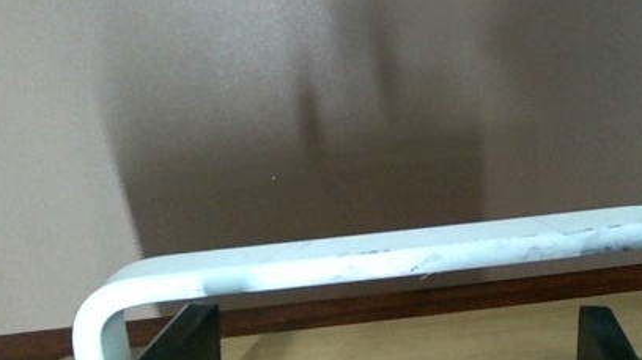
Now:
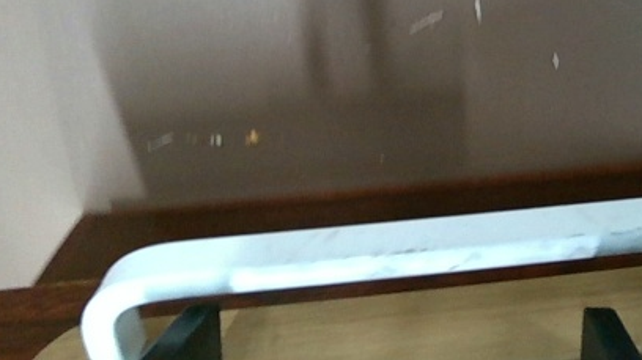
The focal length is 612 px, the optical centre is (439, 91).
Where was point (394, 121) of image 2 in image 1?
out of view
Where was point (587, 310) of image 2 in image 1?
on the gripper
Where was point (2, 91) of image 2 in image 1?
hidden
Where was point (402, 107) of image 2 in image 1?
hidden
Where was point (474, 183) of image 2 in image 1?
out of view
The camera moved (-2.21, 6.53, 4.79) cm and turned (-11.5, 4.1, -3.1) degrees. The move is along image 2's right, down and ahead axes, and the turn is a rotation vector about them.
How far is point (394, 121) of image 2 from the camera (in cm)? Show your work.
Match in image 1: out of view, so can't triangulate
Depth ≈ 30.3 cm
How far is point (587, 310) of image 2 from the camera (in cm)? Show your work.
Match in image 1: it moves with the camera, so can't triangulate
Depth ≈ 14.4 cm
